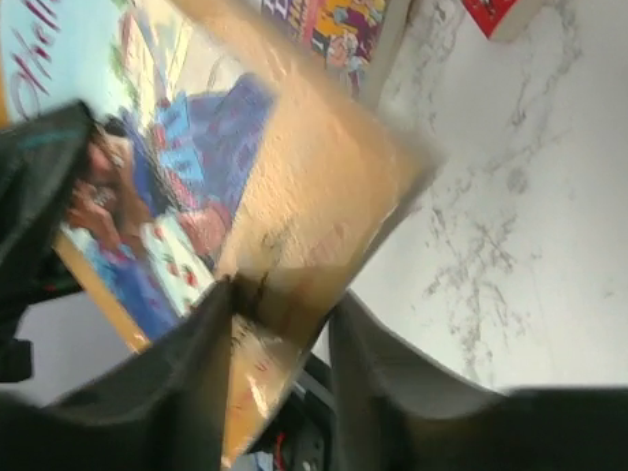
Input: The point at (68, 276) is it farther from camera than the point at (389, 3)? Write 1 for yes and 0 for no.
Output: 0
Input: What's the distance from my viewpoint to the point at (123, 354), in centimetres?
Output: approx. 76.0 cm
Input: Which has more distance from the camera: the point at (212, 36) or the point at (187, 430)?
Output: the point at (212, 36)
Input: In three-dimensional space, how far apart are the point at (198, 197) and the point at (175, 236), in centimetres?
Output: approx. 1.9 cm
